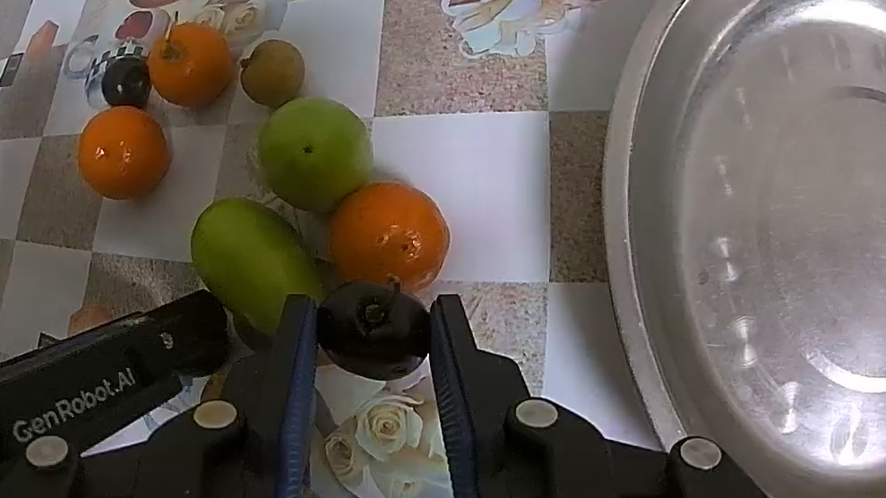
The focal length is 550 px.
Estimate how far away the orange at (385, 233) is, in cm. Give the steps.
Real span ~ 3.7 cm
Edge pixels: (330, 224), (448, 244)
Span in the image = sqrt((448 - 330)**2 + (244 - 224)**2) = 120 px
Depth = focal length * real span / span in the image = 550 * 3.7 / 120 = 17.0 cm
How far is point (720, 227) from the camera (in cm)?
15.8
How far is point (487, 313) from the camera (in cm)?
17.5
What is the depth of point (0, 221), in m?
0.27
